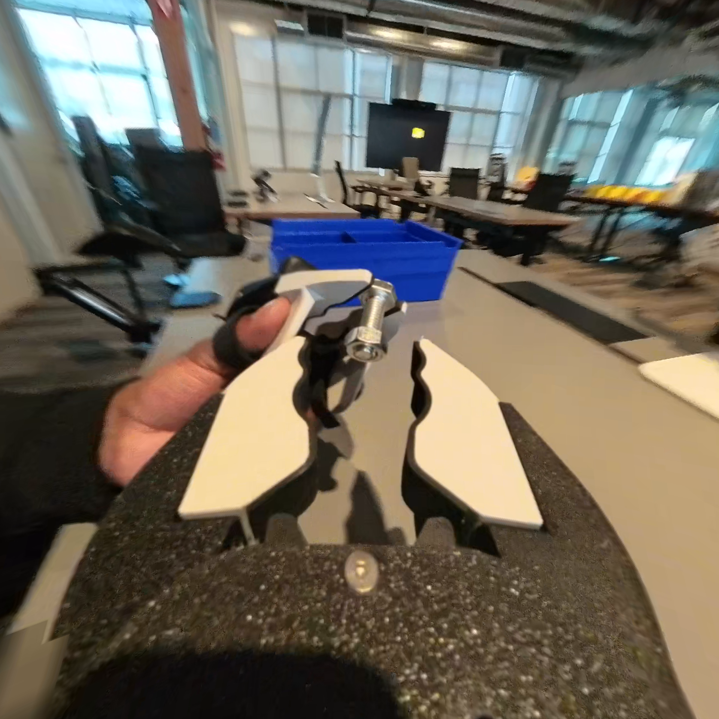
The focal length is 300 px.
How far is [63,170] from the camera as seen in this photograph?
9.580ft

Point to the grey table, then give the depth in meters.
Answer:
(525, 381), 0.343 meters

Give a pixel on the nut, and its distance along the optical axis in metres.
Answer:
[366, 344], 0.124 metres

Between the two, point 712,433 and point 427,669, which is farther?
point 712,433

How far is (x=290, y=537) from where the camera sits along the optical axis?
56 mm

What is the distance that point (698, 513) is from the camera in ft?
0.716

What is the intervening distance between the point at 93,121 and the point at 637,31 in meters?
6.843

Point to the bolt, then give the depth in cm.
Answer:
(374, 311), 13.4 cm

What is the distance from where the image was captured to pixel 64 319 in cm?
208.9

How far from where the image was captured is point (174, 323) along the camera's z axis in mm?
422

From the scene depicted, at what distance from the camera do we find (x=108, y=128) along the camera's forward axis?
4008mm

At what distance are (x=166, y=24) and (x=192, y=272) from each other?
8.559 feet

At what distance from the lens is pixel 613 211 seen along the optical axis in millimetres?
3996

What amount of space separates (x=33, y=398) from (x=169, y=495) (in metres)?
0.237

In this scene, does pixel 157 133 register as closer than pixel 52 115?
Yes

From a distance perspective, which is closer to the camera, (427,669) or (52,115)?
(427,669)

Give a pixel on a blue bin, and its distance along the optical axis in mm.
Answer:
(361,257), 442 mm

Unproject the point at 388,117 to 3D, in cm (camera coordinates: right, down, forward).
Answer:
(46.0, -383.6, 478.0)

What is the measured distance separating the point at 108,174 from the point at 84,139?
144 mm

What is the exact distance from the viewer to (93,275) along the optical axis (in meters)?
2.854

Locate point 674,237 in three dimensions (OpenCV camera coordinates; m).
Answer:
(3.452, -1.334, 3.301)
